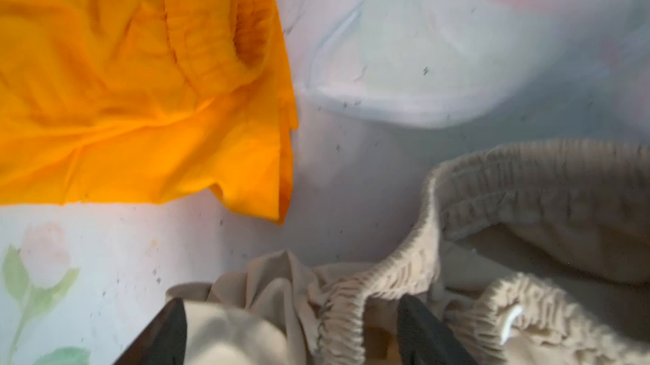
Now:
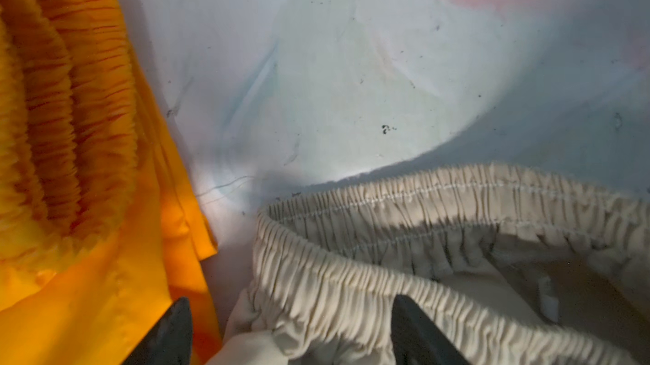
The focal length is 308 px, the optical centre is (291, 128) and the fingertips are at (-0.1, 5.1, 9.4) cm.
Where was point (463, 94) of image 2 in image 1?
[483, 58]
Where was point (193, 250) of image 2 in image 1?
[287, 120]
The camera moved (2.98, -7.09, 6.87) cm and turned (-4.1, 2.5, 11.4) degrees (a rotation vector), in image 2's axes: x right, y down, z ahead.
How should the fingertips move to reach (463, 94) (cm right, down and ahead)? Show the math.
Same point in image 1: (483, 58)
Lens distortion: small
Without the rotation = (483, 58) rotated by (4.1, -2.5, -11.4) degrees = (449, 1)
Shift in y = 1 − 94 = -93 px
Pixels from centre = 1 − 128 = -127 px
Depth = (focal length × move down − pixels from centre × move ahead) / shift = (308 × (-7.09) − (-127) × 6.87) / (-93) = (-2183.72 − (-872.49)) / (-93) = -1311.23 / (-93) = 14.1 cm
Right of the camera = (x − centre x) × depth / focal length = (463 − 291) × 14.1 / 308 = 7.9 cm
Down from the camera = (y − centre y) × depth / focal length = (94 − 128) × 14.1 / 308 = -1.6 cm
Offset = (right, down, depth) − fingertips = (7.9, -1.6, 14.1) − (-0.1, 5.1, 9.4) = (8.0, -6.7, 4.7) cm
If I closed now, would that point be between the fingertips? no
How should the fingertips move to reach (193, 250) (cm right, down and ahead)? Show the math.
Same point in image 1: (287, 120)
Lens distortion: small
Without the rotation = (287, 120) rotated by (4.1, -2.5, -11.4) degrees = (270, 100)
Shift in y = 100 − 250 = -150 px
Pixels from centre = 100 − 128 = -28 px
Depth = (focal length × move down − pixels from centre × move ahead) / shift = (308 × (-7.09) − (-28) × 6.87) / (-150) = (-2183.72 − (-192.36)) / (-150) = -1991.36 / (-150) = 13.3 cm
Right of the camera ≈ -4.2 cm
Down from the camera ≈ 4.9 cm
Offset = (right, down, depth) − fingertips = (-4.2, 4.9, 13.3) − (-0.1, 5.1, 9.4) = (-4.1, -0.2, 3.9) cm
If I closed now, would that point be between the fingertips? no
